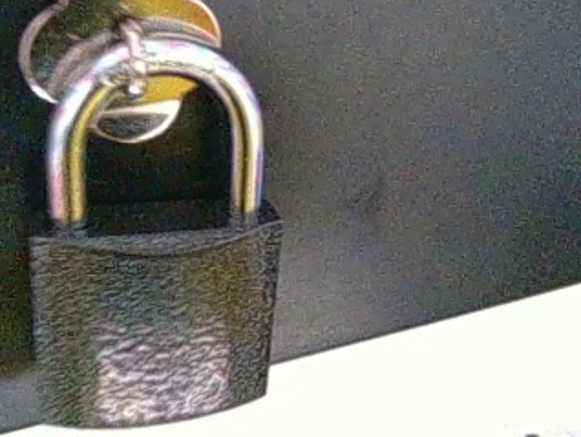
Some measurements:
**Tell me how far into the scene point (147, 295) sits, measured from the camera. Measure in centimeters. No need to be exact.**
9

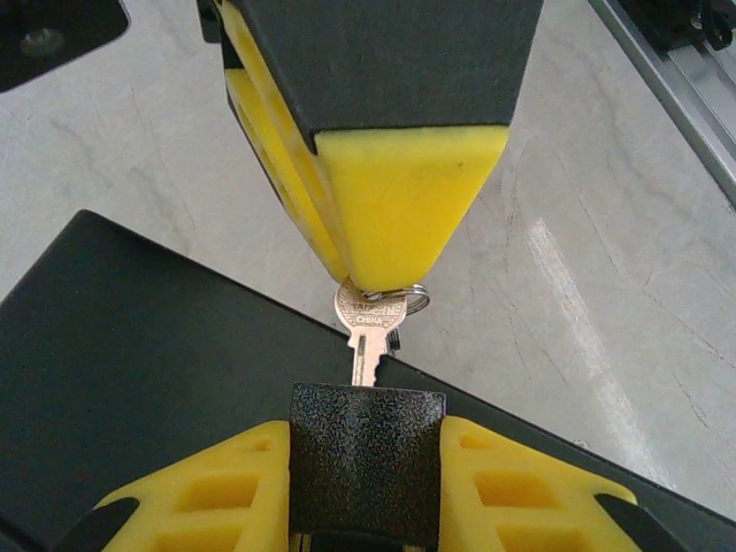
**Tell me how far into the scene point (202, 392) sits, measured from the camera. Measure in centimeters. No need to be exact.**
11

